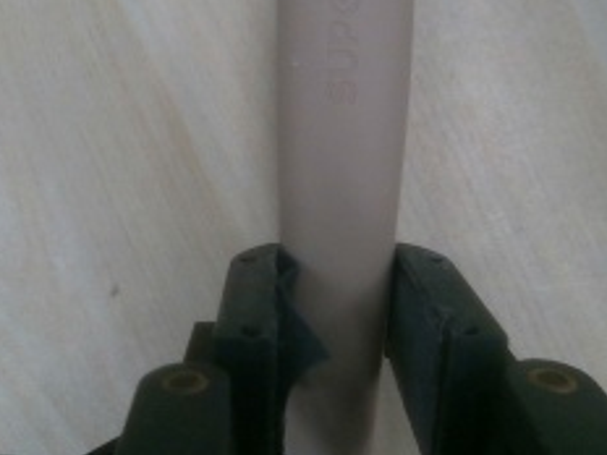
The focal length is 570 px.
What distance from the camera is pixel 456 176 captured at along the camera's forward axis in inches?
4.85

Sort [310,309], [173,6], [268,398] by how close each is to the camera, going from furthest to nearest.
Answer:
[173,6], [310,309], [268,398]

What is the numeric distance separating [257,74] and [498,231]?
62 millimetres

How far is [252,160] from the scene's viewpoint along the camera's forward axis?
0.123 m

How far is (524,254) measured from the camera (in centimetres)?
12.4

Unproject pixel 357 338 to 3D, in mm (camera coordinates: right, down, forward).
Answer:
(9, 18, 94)

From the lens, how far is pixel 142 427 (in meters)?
0.060

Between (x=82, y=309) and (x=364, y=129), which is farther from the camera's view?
(x=82, y=309)

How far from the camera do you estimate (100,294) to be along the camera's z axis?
125mm

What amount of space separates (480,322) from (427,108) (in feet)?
0.197

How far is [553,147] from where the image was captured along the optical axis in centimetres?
12.3

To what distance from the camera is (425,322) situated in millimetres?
80

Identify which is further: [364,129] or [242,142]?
[242,142]

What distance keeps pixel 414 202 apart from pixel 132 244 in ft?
0.204

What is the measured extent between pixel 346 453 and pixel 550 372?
0.137ft

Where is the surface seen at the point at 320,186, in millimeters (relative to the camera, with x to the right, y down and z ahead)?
(3, -6, 89)

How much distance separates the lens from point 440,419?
0.075m

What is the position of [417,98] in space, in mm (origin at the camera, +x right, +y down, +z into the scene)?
(24, -27, 122)

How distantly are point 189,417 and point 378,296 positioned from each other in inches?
1.63

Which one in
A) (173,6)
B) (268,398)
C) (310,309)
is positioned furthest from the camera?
(173,6)

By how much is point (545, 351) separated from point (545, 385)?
6.2 centimetres

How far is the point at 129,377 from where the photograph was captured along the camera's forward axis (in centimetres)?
12.7

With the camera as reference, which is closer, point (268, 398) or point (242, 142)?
point (268, 398)
